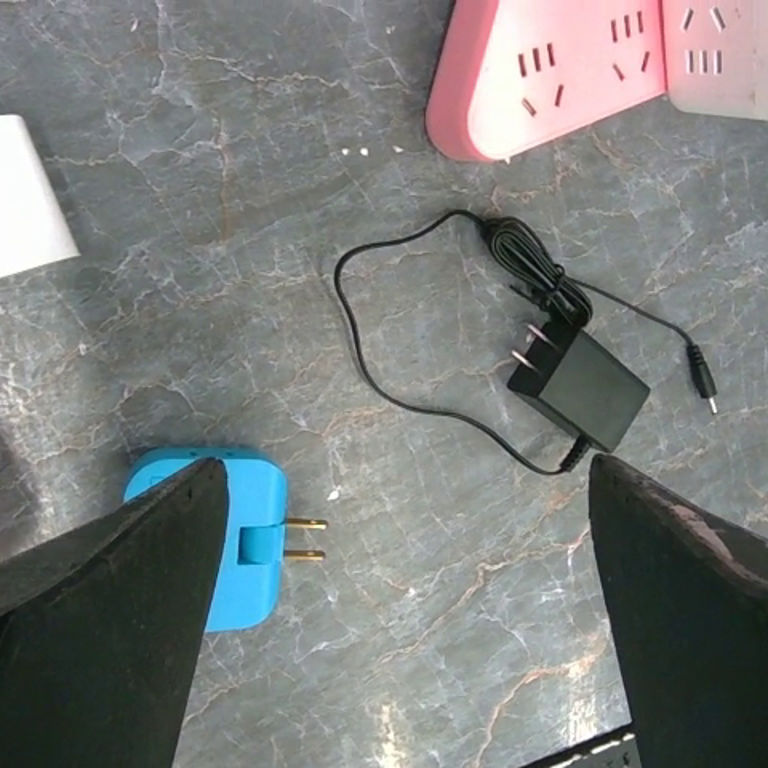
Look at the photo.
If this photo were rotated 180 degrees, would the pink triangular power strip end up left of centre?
yes
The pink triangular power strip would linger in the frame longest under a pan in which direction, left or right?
right
